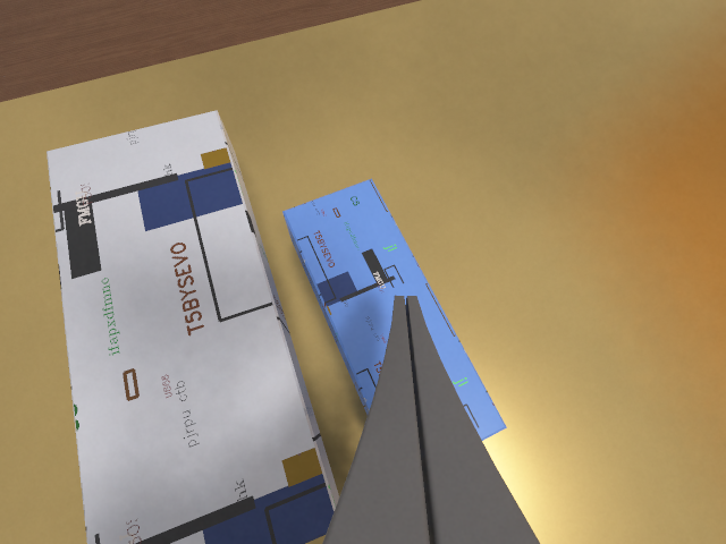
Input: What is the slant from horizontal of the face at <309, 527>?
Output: 0 degrees
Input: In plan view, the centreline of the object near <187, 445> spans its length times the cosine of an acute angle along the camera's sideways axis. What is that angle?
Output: 70 degrees
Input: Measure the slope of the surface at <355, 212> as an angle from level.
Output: 0 degrees
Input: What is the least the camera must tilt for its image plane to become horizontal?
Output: 21 degrees
